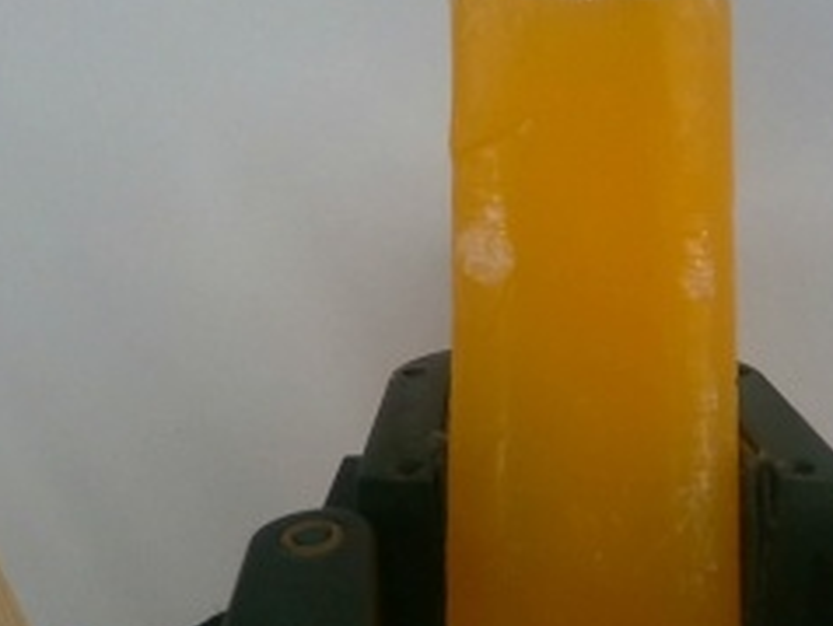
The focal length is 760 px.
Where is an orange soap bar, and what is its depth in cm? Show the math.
Location: (593, 529)
Edges: (454, 380), (734, 378)
Size in pixels = sqrt((734 - 454)^2 + (380 - 378)^2) = 280 px
Physical size: about 2.9 cm
Depth = focal length * physical size / size in pixels = 760 * 2.9 / 280 = 7.9 cm
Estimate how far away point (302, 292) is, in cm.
17.4
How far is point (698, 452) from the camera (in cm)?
7.8
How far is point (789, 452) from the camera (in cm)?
7.8
